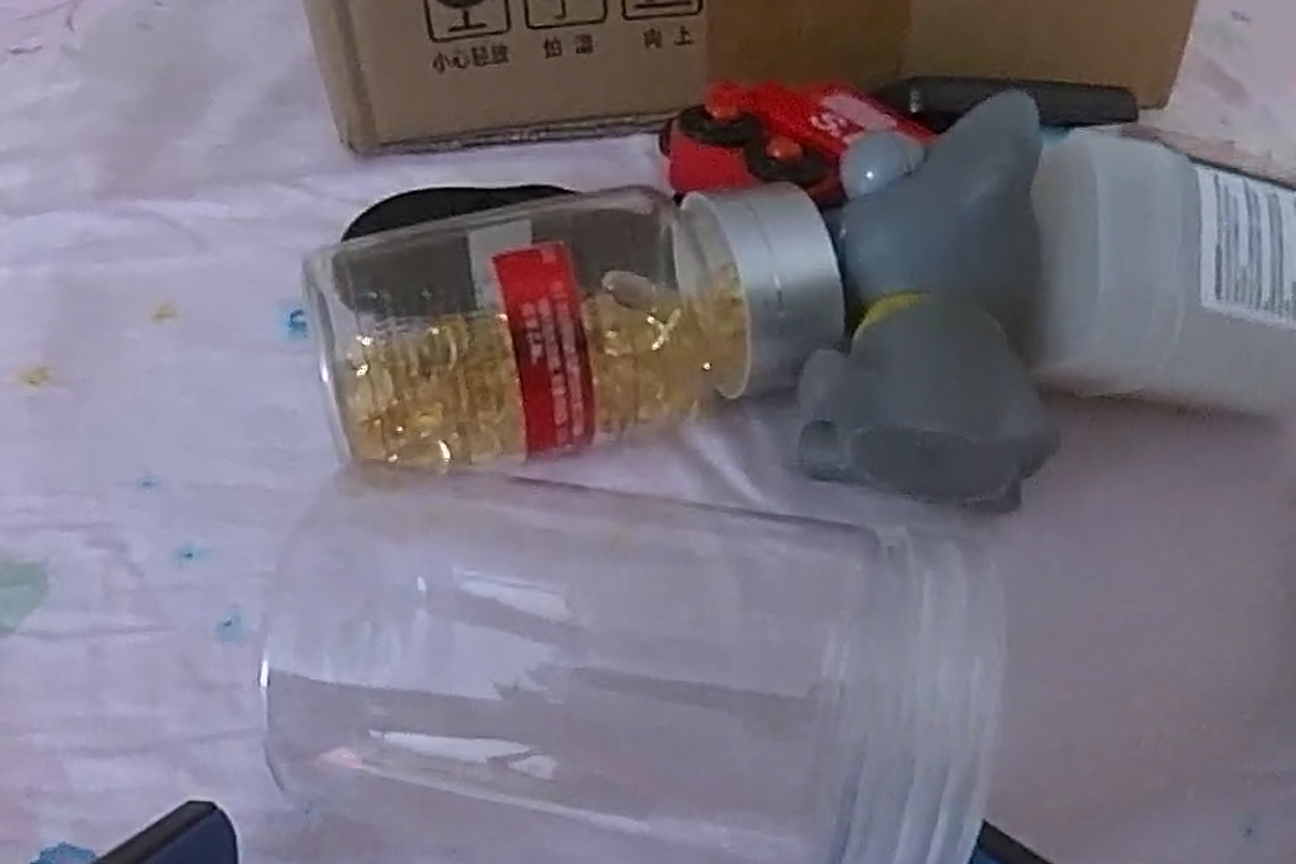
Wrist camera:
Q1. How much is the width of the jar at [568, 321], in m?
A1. The width of the jar at [568, 321] is 0.044 metres.

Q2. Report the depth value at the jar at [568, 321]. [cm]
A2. From where the picture was taken, the jar at [568, 321] is about 16.4 centimetres away.

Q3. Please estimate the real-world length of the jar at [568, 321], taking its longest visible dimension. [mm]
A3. The longest visible dimension of the jar at [568, 321] is 90 millimetres.

